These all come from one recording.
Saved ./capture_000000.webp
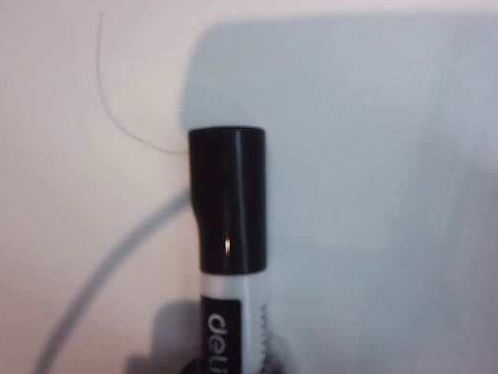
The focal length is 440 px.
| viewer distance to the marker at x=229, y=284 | 4 inches |
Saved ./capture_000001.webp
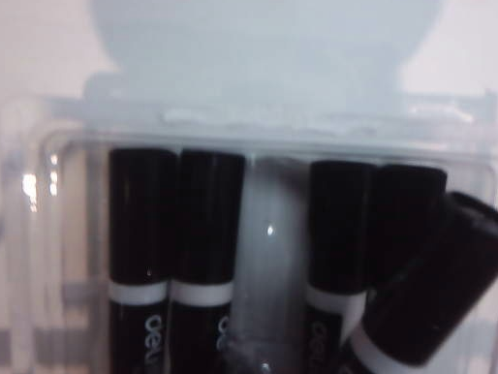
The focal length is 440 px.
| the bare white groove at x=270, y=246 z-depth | 5 inches |
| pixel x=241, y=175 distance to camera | 4 inches |
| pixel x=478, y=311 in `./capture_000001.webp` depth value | 5 inches |
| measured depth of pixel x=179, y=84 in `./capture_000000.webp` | 4 inches |
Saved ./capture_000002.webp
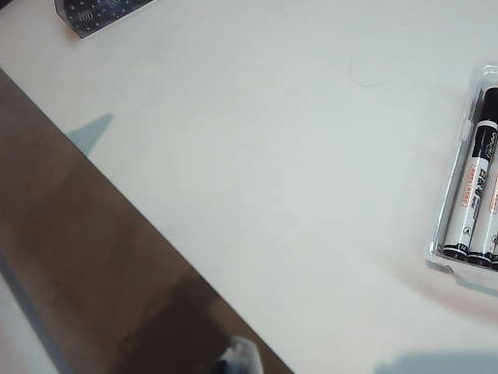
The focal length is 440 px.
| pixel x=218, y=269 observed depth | 15 inches |
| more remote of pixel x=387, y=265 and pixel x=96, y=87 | pixel x=96, y=87 |
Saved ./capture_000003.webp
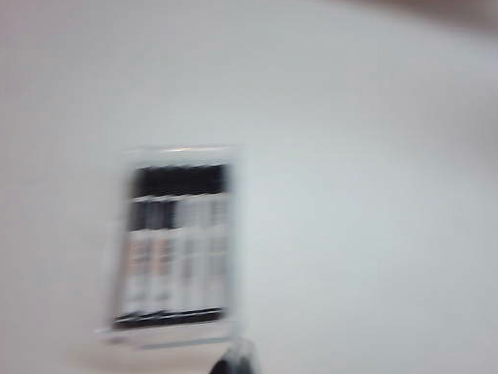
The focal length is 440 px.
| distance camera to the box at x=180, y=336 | 14 inches |
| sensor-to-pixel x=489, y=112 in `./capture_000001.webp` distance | 5 inches |
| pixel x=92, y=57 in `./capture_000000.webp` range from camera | 4 inches |
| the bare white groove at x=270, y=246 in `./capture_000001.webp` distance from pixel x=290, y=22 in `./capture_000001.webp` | 2 inches |
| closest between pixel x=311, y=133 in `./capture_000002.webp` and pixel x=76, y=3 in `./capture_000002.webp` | pixel x=311, y=133 in `./capture_000002.webp` |
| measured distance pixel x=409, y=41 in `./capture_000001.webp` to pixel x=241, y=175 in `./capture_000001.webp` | 2 inches |
